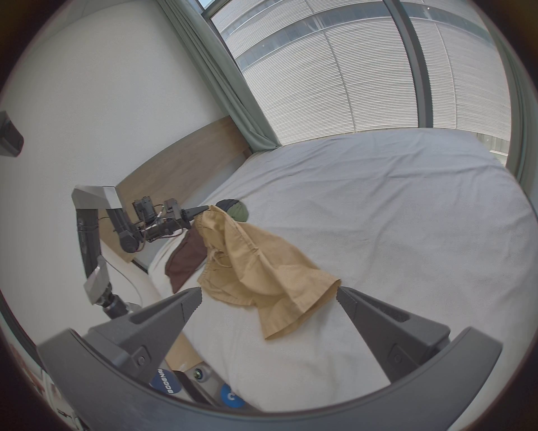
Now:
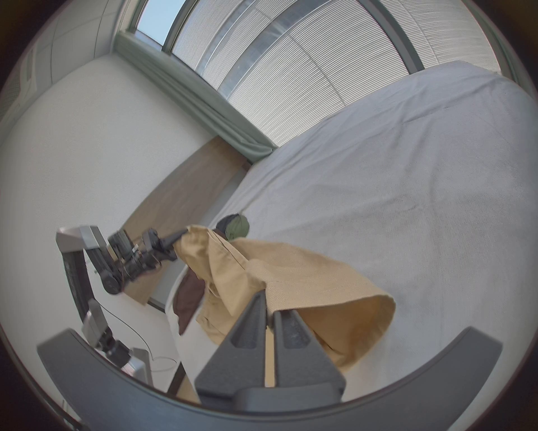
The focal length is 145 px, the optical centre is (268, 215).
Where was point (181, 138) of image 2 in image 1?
[194, 108]
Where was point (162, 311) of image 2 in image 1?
[145, 271]
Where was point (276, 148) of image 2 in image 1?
[279, 146]
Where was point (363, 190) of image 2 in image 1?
[340, 217]
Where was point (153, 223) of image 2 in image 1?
[151, 187]
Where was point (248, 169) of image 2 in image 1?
[248, 156]
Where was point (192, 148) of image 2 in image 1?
[203, 122]
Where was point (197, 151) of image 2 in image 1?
[206, 126]
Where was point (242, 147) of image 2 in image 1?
[249, 134]
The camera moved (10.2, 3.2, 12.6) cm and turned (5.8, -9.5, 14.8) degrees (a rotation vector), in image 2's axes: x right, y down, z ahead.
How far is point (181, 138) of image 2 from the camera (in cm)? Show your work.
Same point in image 1: (194, 108)
Lens distortion: too large to triangulate
Depth ≈ 110.0 cm
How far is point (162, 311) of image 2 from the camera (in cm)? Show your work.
Same point in image 1: (145, 271)
Lens distortion: too large to triangulate
Depth ≈ 68.3 cm
